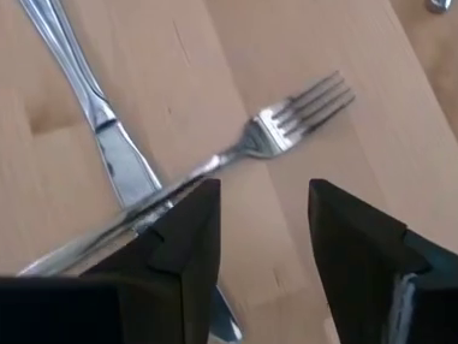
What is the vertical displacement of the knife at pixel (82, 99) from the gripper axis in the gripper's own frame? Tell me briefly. 0.9 centimeters up.
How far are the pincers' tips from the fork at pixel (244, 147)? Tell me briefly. Looks like 6.9 centimeters.
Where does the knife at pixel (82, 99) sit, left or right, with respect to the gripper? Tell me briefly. The knife at pixel (82, 99)? left.
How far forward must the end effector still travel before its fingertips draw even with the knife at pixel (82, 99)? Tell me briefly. About 7.3 centimeters, forward only.
